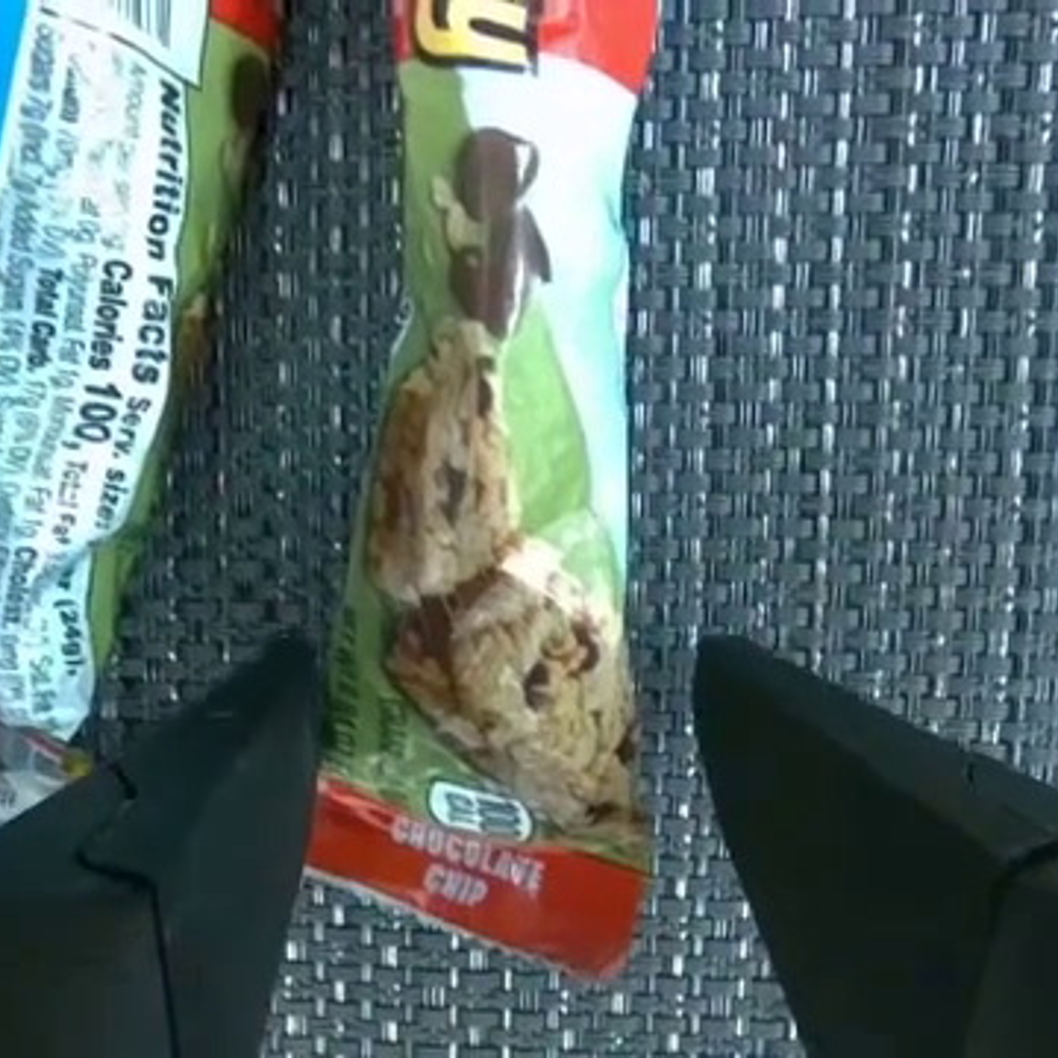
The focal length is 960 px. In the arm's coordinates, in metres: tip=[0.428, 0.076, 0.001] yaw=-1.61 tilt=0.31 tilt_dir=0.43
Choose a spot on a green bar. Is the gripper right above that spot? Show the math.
Green bar: at (489, 471)
Where the gripper would land: (530, 686)
Gap right in the image ~ -0.004 m
Gap up in the image ~ 0.025 m
Image right, in the arm's axes = (cos(yaw), sin(yaw)) = (cos(-1.61), sin(-1.61)) = (-0.039, -0.999)
Image up, in the arm's axes = (-sin(yaw), cos(yaw)) = (0.999, -0.039)
Move = gap right * image right + gap up * image up = -0.004 * (-0.039, -0.999) + 0.025 * (0.999, -0.039) = (0.025, 0.003) m
Target = tip + move = (0.428, 0.076) + (0.025, 0.003) = (0.453, 0.079) m
Distance to move = sqrt(0.025**2 + 0.003**2) = 0.025 m
Lined up (within 0.02 m)? 0.025 >= 0.02, so no
